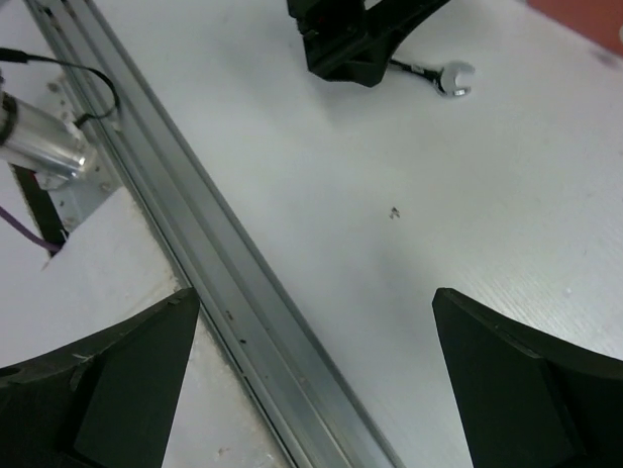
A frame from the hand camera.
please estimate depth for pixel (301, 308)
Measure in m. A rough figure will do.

approx. 0.34 meters

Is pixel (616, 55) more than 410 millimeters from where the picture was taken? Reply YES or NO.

NO

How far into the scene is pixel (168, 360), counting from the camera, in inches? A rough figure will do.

approx. 5 inches

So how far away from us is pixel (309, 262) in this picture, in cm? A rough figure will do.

approx. 34 centimeters

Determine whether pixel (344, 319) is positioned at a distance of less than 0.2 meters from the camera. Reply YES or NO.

NO

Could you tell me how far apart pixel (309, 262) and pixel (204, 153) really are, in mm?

approx. 164 millimeters

